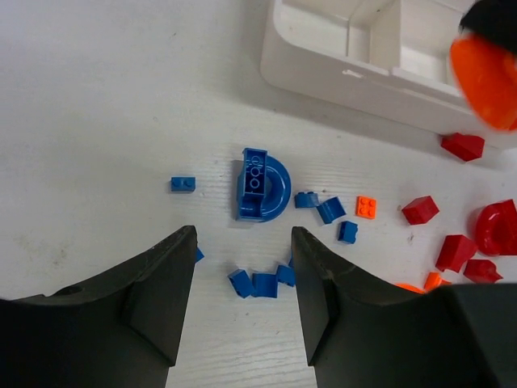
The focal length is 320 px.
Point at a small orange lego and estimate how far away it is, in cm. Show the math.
Location: (367, 205)
Opposite edges: (365, 217), (368, 197)
Span in pixels = sqrt((368 - 365)^2 + (217 - 197)^2) = 20 px
Real span: about 1.7 cm
Depth = focal length * real span / span in pixels = 320 * 1.7 / 20 = 27.2 cm
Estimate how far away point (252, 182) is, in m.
0.21
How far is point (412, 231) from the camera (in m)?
0.27
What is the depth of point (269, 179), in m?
0.23
